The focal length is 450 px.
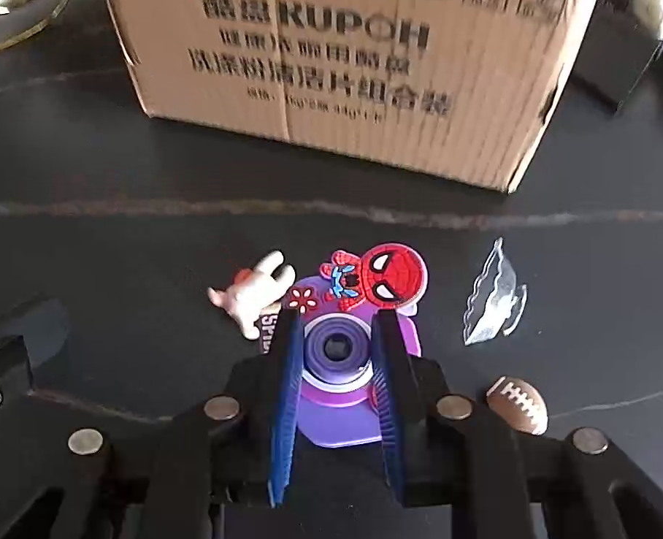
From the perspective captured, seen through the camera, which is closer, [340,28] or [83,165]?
[340,28]

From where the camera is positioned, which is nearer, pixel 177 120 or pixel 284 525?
pixel 284 525

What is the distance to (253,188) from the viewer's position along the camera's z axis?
0.241 metres

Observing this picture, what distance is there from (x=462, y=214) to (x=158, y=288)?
0.531 ft

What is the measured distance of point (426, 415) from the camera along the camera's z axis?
0.080m

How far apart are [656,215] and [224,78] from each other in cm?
27.3

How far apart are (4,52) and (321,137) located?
36.7 centimetres

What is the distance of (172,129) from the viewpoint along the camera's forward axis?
263 mm

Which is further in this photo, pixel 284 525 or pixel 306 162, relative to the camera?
pixel 306 162

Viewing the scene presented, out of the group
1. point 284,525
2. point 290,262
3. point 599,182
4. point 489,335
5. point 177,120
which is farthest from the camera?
point 177,120

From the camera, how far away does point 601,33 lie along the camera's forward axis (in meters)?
0.270

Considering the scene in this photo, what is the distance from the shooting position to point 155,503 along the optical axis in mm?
57

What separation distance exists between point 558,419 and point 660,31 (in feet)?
1.075

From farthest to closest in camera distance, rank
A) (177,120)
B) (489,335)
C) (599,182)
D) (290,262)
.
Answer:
1. (177,120)
2. (599,182)
3. (290,262)
4. (489,335)

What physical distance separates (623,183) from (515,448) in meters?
0.246

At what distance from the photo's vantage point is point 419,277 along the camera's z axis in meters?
0.137

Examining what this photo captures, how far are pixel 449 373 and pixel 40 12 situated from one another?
519 millimetres

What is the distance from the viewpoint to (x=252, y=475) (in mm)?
69

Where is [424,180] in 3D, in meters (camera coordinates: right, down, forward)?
(0.052, -0.049, 0.242)

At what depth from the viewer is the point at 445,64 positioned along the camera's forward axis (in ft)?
0.563

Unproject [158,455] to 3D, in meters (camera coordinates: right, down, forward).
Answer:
(-0.028, 0.032, 0.067)

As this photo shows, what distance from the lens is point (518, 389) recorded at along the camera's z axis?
16.9cm

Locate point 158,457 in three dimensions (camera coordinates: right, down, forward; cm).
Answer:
(-2.8, 3.2, 6.6)
